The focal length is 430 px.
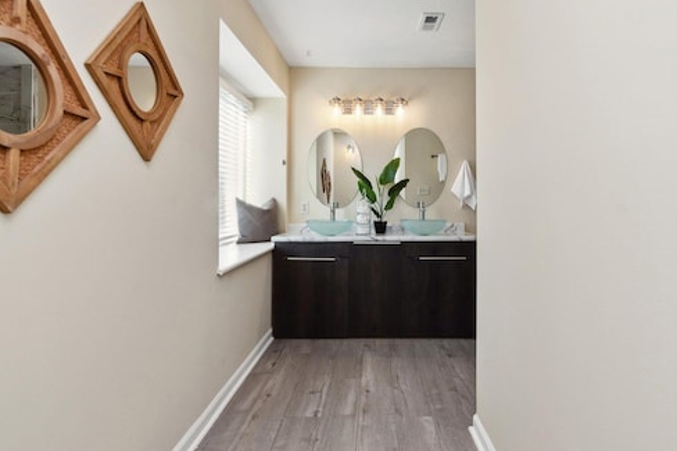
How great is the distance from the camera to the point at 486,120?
187cm

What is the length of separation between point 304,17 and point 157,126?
1.81 metres

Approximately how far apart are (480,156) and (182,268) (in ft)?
4.92

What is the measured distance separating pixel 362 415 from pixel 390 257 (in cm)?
152

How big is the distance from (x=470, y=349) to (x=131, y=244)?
268cm

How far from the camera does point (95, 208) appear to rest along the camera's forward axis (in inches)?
55.9

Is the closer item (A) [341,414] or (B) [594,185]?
(B) [594,185]

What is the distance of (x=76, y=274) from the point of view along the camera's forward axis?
1353 mm

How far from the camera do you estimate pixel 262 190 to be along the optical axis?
4.27 metres

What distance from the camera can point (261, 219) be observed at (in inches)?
155

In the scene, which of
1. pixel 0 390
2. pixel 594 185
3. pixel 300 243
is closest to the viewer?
pixel 594 185

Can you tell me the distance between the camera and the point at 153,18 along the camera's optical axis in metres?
1.72

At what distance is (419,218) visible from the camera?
4235mm

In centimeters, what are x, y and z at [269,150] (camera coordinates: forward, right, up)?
(424, -66, 75)

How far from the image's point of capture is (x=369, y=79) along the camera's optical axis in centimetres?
423

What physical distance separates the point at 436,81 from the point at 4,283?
12.9 feet

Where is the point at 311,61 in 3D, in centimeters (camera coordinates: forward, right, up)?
(411, -26, 161)

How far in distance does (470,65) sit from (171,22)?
3.12 meters

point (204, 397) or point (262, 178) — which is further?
point (262, 178)

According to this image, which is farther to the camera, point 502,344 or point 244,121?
point 244,121

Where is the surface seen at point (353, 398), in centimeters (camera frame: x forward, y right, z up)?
(259, 10, -102)

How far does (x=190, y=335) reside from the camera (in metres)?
2.14

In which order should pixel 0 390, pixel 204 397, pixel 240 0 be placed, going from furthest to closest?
pixel 240 0
pixel 204 397
pixel 0 390
